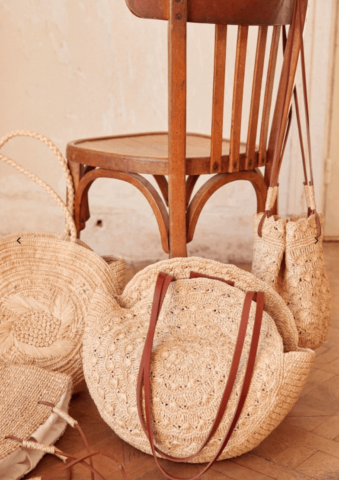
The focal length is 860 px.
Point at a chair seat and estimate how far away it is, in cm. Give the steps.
Pixel: (150, 153)
Edge pixels: (68, 150), (263, 163)
Apparent size = √((263 - 68)² + (163 - 150)²) = 195 px
True size ≈ 43.0 cm
Distance from the camera = focal length × true size / apparent size = 860 × 43.0 / 195 = 189.6 cm
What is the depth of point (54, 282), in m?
1.855
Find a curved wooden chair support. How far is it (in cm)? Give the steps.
Pixel: (130, 180)
Edge pixels: (79, 184), (167, 213)
Apparent size = √((167 - 79)² + (213 - 184)²) = 93 px
True size ≈ 20.0 cm
Distance from the camera = focal length × true size / apparent size = 860 × 20.0 / 93 = 184.9 cm
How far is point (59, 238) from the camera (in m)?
1.911
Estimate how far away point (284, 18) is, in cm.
175.3
